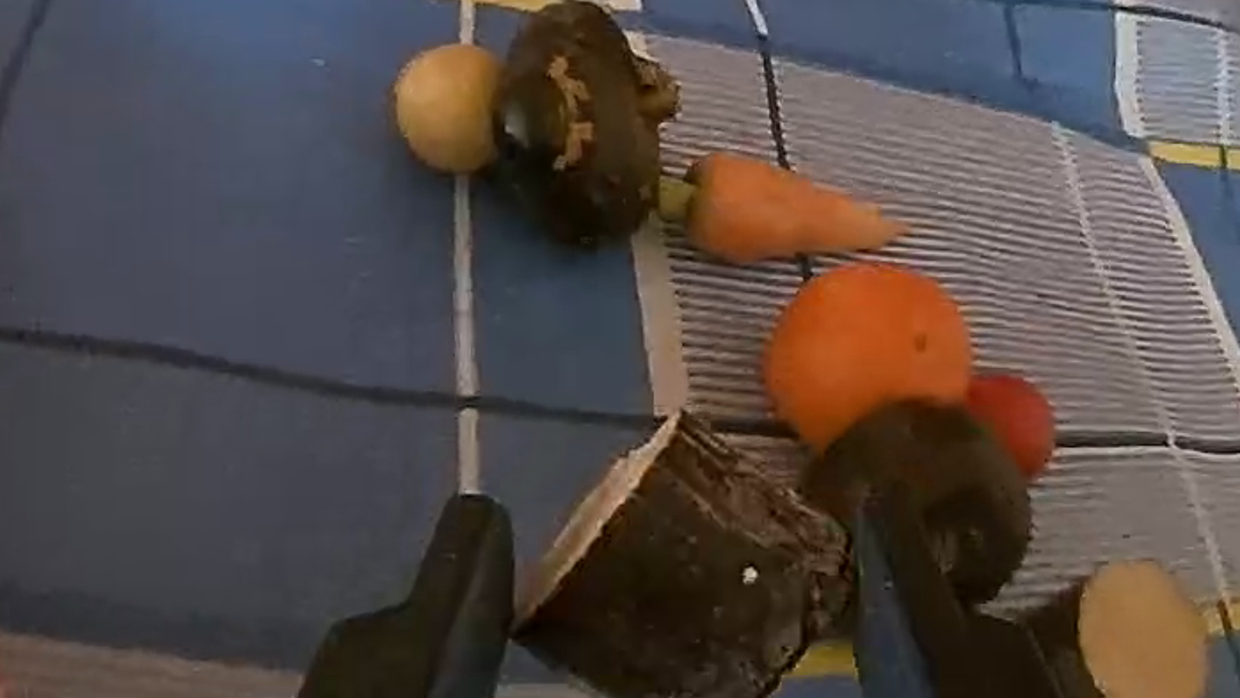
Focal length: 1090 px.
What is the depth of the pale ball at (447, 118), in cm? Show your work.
True span ≈ 2.6 cm
Edge pixels: (447, 45), (447, 174)
Apparent span = 174 - 45 = 129 px
Depth = focal length · true span / apparent span = 1090 · 2.6 / 129 = 22.0 cm
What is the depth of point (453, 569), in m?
0.10
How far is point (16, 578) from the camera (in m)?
0.14
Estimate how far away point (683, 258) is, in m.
0.23
